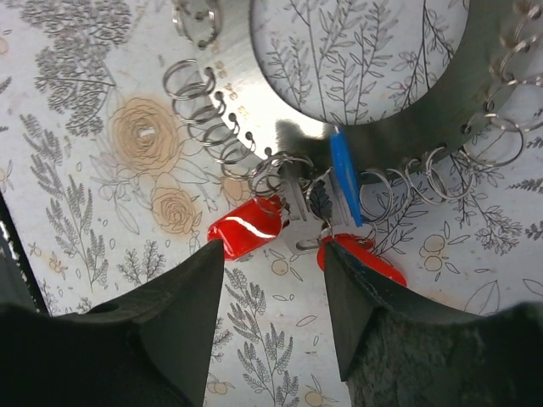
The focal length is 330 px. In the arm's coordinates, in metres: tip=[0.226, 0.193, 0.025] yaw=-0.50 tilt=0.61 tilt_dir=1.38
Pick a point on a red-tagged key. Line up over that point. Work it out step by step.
Red-tagged key: pixel (253, 224)
Spot straight below the gripper: (277, 241)
Offset right in the picture ≈ -0.011 m
Offset up in the picture ≈ 0.009 m
Picture right, in the arm's axes = (cos(yaw), sin(yaw)) = (cos(-0.50), sin(-0.50)) = (0.878, -0.479)
Picture up, in the arm's axes = (-sin(yaw), cos(yaw)) = (0.479, 0.878)
Move = offset right · picture right + offset up · picture up = -0.011 · (0.878, -0.479) + 0.009 · (0.479, 0.878) = (-0.005, 0.013) m
Goal = tip + move = (0.226, 0.193) + (-0.005, 0.013) = (0.221, 0.206) m
Distance to move = √((-0.005)² + 0.013²) = 0.014 m
Lined up before the move (within 0.02 m)? 0.014 < 0.02, so yes
